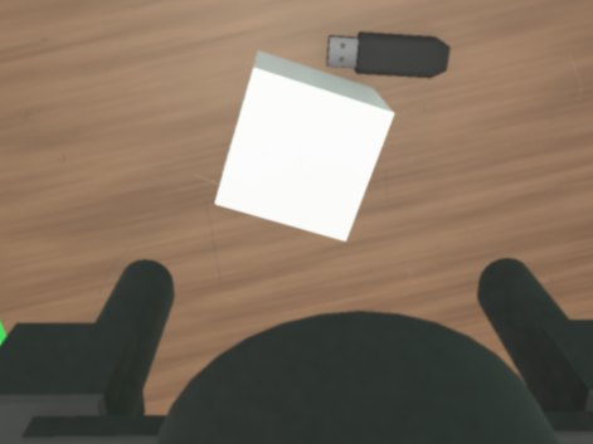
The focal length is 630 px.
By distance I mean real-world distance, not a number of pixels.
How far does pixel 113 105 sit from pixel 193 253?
2.96 inches

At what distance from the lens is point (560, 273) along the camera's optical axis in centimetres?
30.5

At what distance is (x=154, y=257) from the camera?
0.966 ft

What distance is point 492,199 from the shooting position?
0.949 ft

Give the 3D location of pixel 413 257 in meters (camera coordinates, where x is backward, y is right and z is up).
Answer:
(-0.299, 0.056, -0.017)

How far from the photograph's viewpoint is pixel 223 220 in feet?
0.948

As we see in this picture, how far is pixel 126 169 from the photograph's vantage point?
27.8 centimetres

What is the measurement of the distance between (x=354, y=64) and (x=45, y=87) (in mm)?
128

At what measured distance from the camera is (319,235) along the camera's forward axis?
0.293 meters

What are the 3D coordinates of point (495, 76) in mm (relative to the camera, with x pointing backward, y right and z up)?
(-268, 85, 62)

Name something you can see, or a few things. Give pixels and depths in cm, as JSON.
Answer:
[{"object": "plug", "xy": [389, 54], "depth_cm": 25.5}, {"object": "block", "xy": [304, 146], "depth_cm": 22.5}]

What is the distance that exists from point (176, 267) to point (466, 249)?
13.7 centimetres

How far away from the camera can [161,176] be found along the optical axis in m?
0.280

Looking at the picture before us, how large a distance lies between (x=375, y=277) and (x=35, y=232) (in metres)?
0.159

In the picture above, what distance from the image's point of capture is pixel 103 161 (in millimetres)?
277
